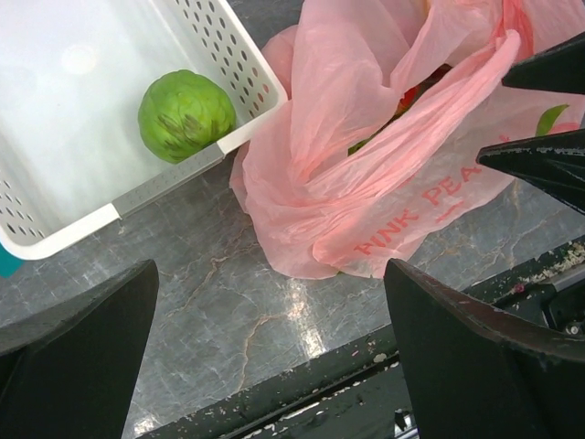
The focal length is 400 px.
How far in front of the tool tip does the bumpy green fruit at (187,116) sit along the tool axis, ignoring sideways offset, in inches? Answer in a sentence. To be level with the bumpy green fruit at (187,116), the gripper must still advance 6.0 in.
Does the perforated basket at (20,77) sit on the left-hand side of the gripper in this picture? yep
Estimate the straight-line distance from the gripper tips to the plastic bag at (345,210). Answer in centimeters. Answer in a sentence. The plastic bag at (345,210) sits 10.2 cm from the gripper's fingertips.
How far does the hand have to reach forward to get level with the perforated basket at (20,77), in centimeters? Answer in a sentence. To be level with the perforated basket at (20,77), the gripper must still advance 21.5 cm.
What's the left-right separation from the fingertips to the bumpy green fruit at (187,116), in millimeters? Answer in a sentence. Taken left-right from the claw, the bumpy green fruit at (187,116) is located 59 mm to the left.
